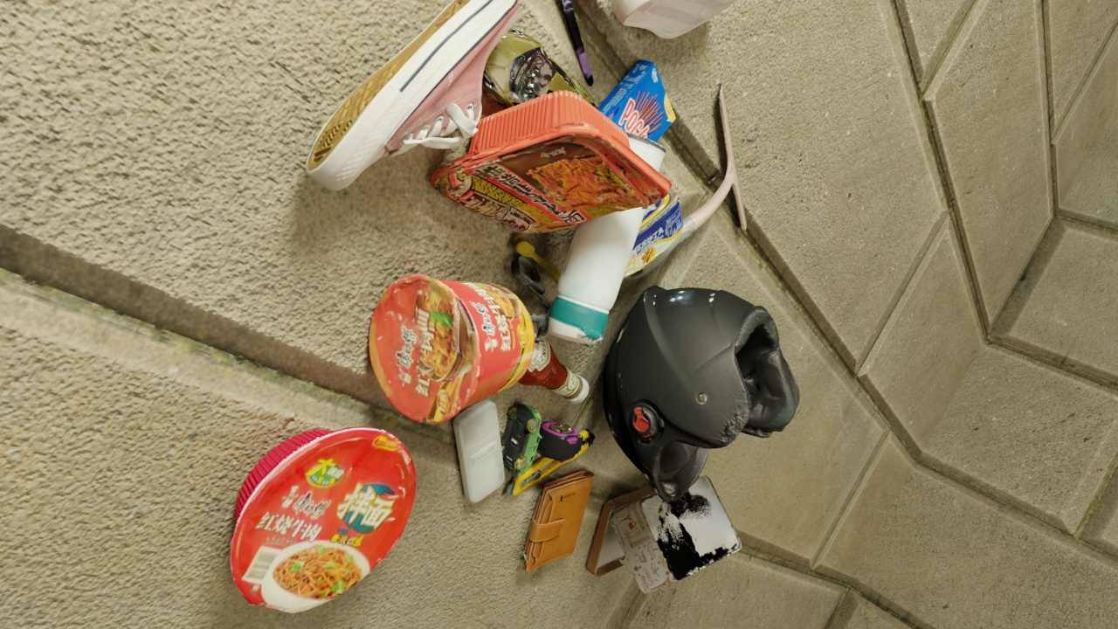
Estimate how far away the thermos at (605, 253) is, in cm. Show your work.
Edges: (638, 136), (569, 341)
True size across the line of sight ≈ 22.9 cm
Apparent size = sqrt((638 - 569)^2 + (341 - 136)^2) = 216 px
Focal length ≈ 800 px
Distance = focal length * true size / apparent size = 800 * 22.9 / 216 = 84.8 cm
